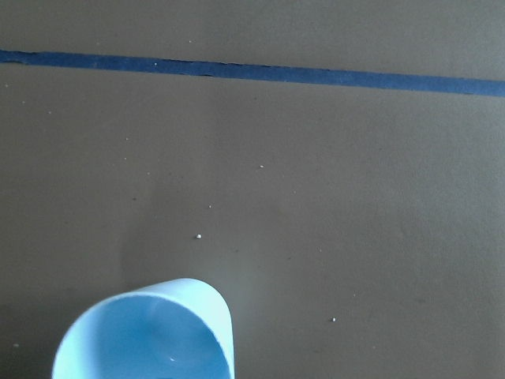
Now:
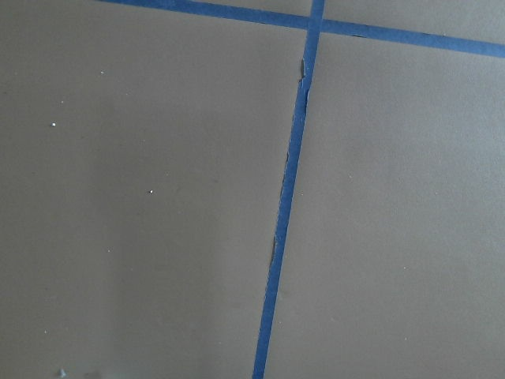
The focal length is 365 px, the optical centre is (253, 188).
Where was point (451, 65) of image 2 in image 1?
out of view
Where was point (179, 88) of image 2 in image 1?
[364, 180]
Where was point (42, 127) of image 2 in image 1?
[182, 240]
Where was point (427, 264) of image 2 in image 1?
out of view
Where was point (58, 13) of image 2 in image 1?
[205, 96]
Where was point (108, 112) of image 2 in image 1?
[271, 216]
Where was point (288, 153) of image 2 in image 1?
out of view
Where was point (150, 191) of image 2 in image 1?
[331, 319]
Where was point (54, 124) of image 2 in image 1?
[199, 236]
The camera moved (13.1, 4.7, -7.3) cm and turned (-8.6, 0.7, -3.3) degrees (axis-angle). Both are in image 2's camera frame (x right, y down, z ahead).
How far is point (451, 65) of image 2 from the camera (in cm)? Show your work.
Same point in image 1: out of view, so can't triangulate
Estimated depth ≈ 29.4 cm
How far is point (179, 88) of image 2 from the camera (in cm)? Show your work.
Same point in image 1: (364, 180)
Lens distortion: small
Corrected for the turn = (364, 180) rotated by (8.6, -0.7, 3.3) degrees = (362, 131)
Shift in x = 362 - 179 = 183 px
Pixels from centre = 362 - 253 = 109 px
Depth = (focal length × move right - pixels from centre × move ahead) / shift = (365 × 13.1 - 109 × (-7.3)) / 183 = (4781.5 - (-795.7)) / 183 = 5577.2 / 183 = 30.5 cm
